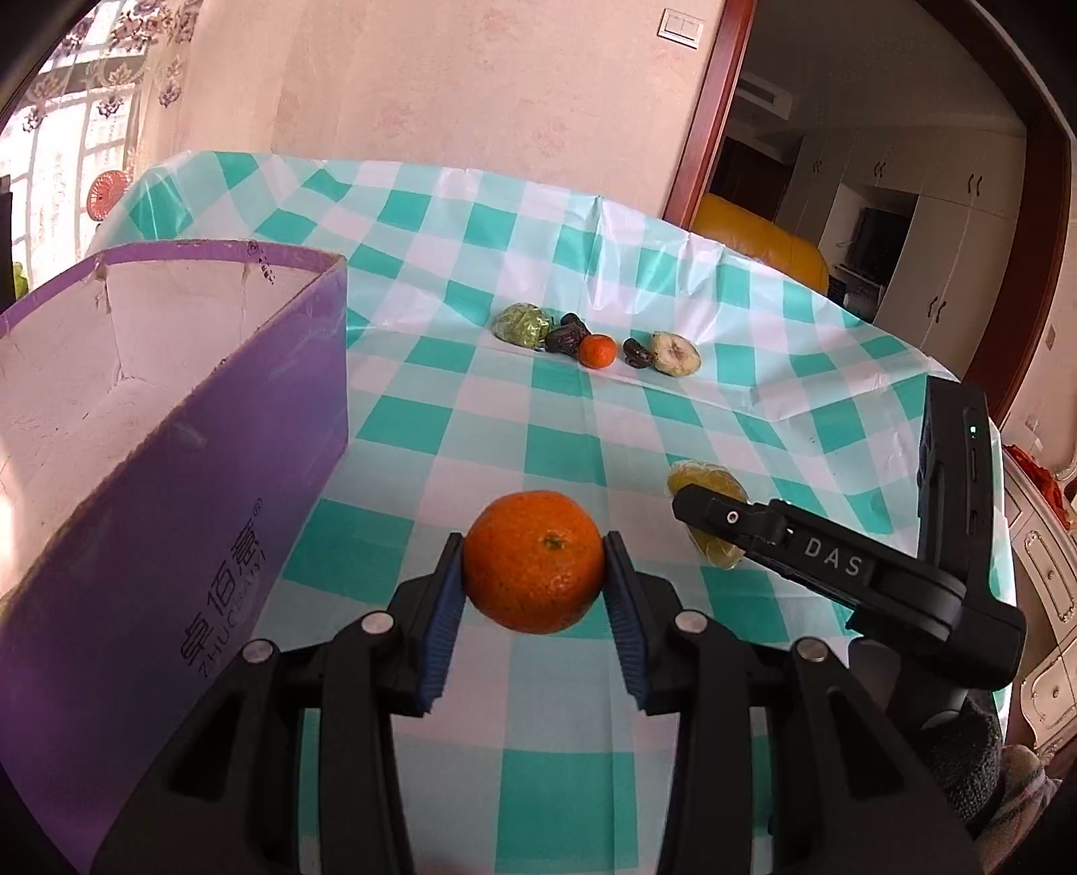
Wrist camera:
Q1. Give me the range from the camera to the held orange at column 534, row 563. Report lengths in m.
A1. 0.101

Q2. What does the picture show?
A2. A gripper holds an orange fruit above a checkered cloth, with a purple box on the left, a second black gripper on the right, and some produce further back.

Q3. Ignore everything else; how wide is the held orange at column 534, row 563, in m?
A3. 0.038

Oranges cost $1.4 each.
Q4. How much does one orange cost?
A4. One orange costs $1.4.

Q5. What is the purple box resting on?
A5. The purple box is on the green and white checkered cloth.

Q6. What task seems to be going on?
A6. Picking up and moving produce

